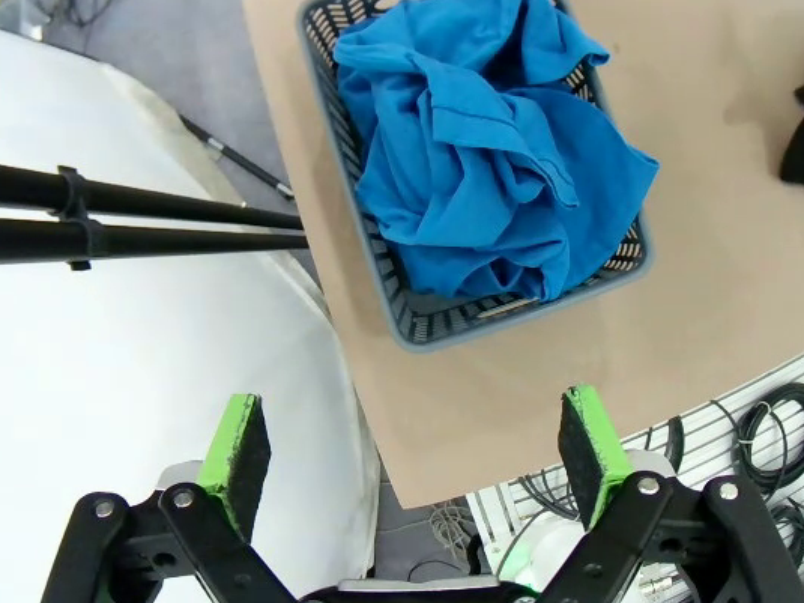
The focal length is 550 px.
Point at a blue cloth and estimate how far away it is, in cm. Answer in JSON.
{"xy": [501, 182], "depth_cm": 38.1}
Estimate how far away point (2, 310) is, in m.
0.46
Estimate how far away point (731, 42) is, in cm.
55.4
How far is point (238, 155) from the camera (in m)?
1.39
